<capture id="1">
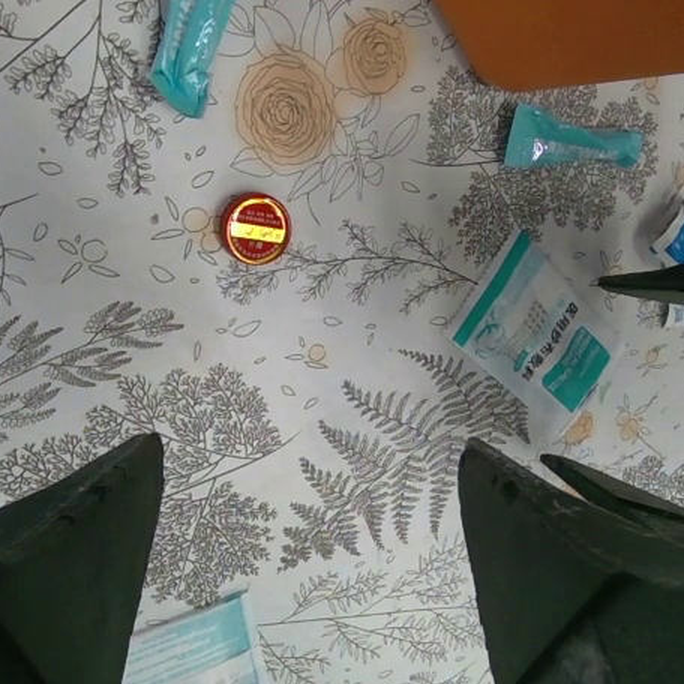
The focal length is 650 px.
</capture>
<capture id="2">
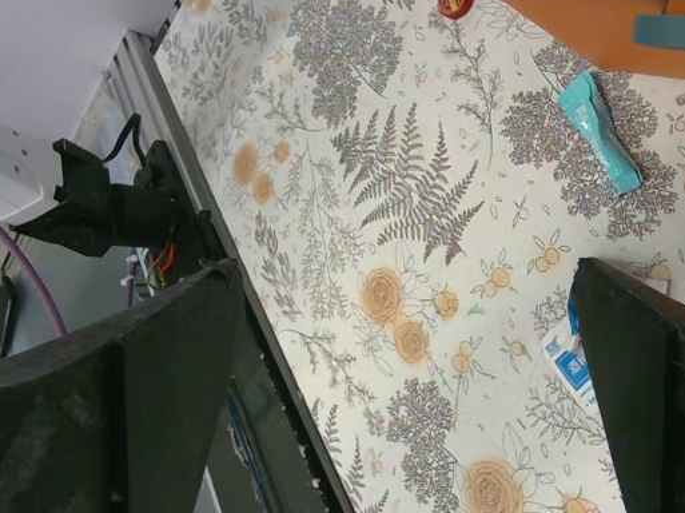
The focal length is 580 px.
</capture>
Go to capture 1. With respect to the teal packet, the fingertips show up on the left side of the frame.
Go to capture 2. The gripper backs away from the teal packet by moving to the left.
